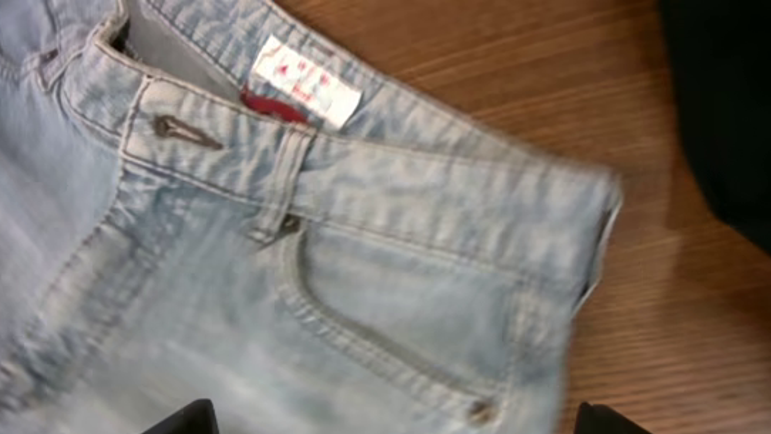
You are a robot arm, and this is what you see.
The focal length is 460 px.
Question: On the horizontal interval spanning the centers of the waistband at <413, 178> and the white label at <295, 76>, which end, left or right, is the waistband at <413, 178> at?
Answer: right

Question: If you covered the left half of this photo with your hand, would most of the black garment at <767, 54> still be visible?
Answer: yes

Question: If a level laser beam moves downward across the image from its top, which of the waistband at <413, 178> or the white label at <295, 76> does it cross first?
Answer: the white label

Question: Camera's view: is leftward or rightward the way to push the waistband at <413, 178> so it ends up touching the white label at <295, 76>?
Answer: leftward

